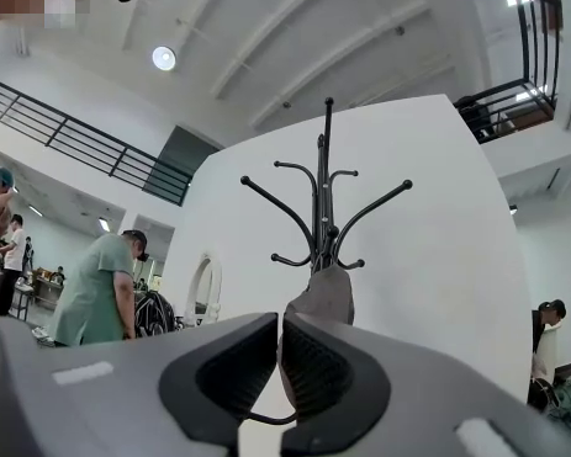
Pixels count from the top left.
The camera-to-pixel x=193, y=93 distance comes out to 4.4 m.
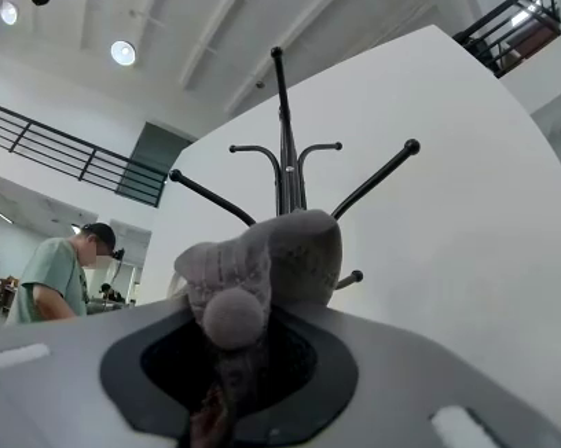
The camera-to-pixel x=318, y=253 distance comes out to 0.1 m.
